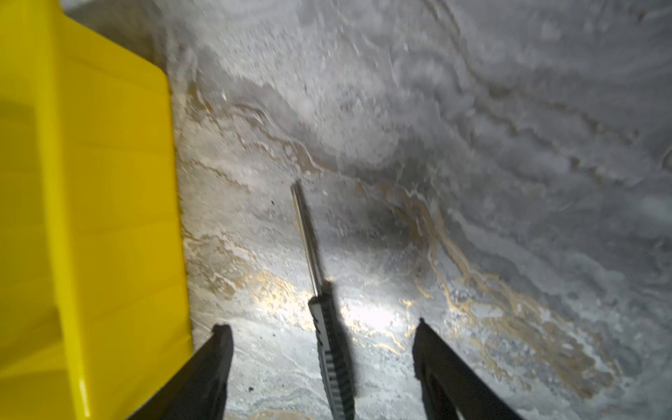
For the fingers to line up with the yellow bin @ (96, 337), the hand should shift 5 inches to the left.
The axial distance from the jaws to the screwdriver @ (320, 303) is 2 inches.
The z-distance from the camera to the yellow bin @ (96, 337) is 5 inches.
